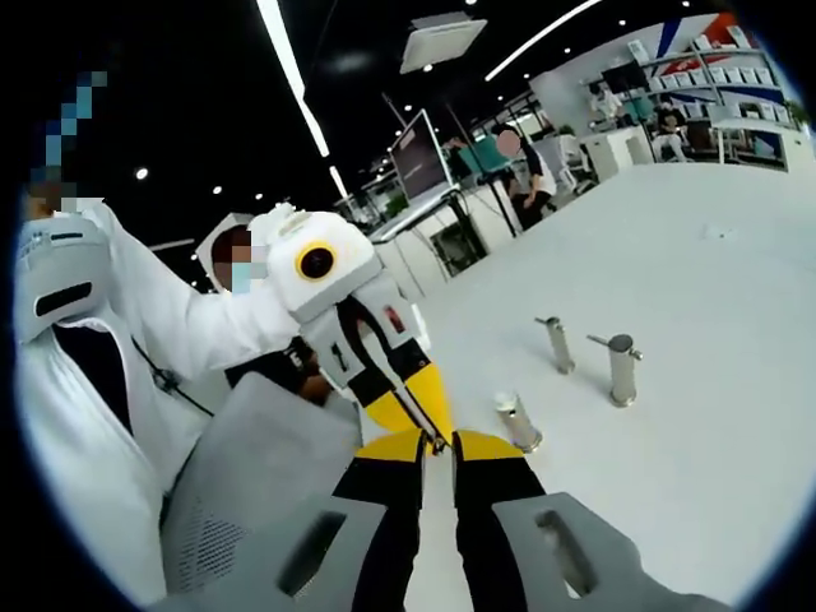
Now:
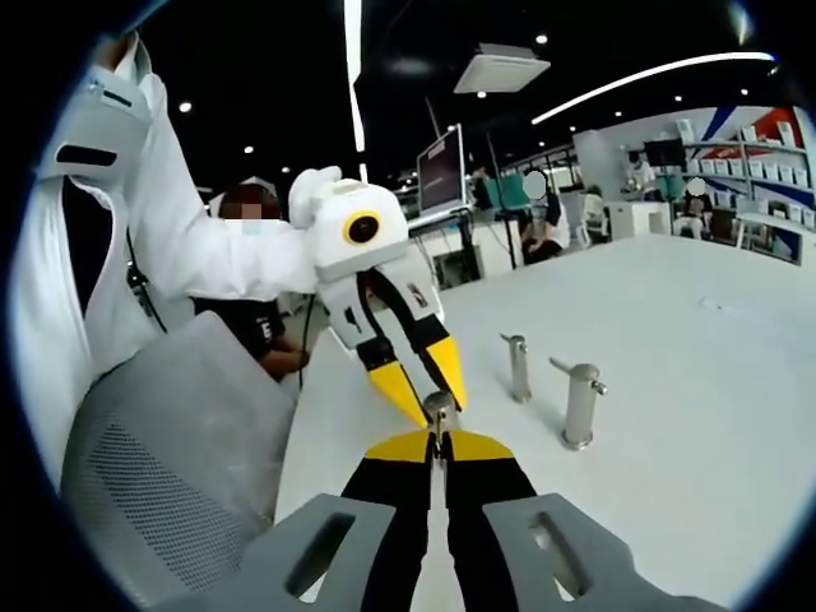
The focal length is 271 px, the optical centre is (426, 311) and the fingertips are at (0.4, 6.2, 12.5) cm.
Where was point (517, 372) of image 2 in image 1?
[557, 349]
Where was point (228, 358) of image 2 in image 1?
[277, 406]
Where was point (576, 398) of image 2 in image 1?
[618, 367]
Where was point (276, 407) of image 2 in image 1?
[334, 434]
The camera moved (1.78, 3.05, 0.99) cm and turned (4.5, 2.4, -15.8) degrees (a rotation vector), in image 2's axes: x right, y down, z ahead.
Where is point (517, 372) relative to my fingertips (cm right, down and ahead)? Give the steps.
Match in image 1: (557, 349)
Lens distortion: too large to triangulate
Depth by eye ≈ 21.7 cm
Right of the camera ≈ 7.7 cm
Down from the camera ≈ 5.2 cm
Offset = (right, down, depth) − fingertips = (7.7, 5.2, 21.7) − (0.4, 6.2, 12.5) = (7.3, -1.0, 9.2) cm
Between the fingers? no
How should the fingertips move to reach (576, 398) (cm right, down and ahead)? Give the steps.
Match in image 1: (618, 367)
Lens distortion: too large to triangulate
Depth by eye ≈ 14.6 cm
Right of the camera ≈ 9.5 cm
Down from the camera ≈ 5.5 cm
Offset = (right, down, depth) − fingertips = (9.5, 5.5, 14.6) − (0.4, 6.2, 12.5) = (9.1, -0.7, 2.1) cm
Between the fingers? no
